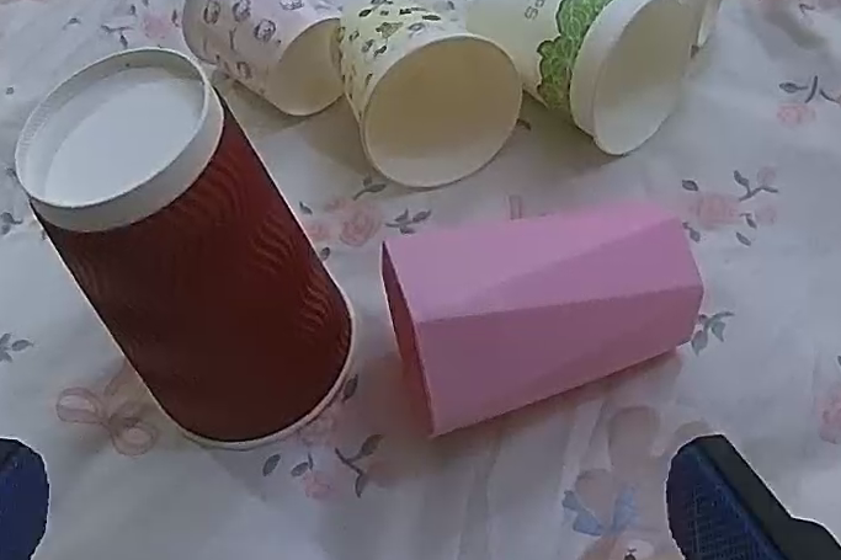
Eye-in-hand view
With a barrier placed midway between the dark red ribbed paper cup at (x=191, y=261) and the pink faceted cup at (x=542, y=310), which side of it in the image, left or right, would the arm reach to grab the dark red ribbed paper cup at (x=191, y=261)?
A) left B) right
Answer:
A
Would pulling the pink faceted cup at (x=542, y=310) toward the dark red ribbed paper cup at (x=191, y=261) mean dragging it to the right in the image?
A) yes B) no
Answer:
B
